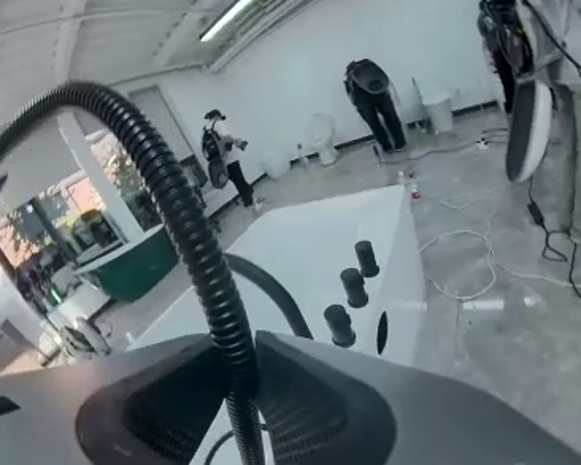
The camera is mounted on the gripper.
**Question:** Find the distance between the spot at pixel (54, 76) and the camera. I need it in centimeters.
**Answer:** ~168.2 centimeters.

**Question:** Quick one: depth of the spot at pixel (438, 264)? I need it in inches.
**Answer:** ~51.0 inches.

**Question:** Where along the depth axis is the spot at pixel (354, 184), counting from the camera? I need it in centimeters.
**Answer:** ~277.5 centimeters.

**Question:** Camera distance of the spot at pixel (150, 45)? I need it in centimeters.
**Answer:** ~255.0 centimeters.

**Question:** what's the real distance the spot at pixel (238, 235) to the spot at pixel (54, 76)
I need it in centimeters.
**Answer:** ~316.0 centimeters.

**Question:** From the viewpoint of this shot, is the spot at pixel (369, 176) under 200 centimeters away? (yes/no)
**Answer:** No.

